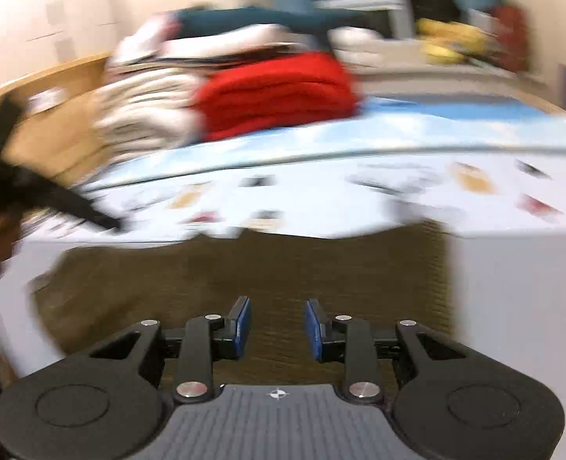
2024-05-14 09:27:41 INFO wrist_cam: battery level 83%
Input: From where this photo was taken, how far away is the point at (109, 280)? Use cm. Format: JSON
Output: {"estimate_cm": 39.9}
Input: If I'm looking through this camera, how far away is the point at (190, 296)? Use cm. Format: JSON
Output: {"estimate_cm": 34.1}
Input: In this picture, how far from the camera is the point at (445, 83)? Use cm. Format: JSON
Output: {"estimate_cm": 112.9}
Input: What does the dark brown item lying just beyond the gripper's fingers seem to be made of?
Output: It seems to be made of soft fabric.
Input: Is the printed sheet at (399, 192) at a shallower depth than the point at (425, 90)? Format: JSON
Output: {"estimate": true}
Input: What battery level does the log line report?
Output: 83%
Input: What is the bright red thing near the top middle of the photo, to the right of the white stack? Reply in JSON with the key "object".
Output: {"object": "folded blanket or other thick cloth"}
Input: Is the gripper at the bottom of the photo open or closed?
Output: It is open
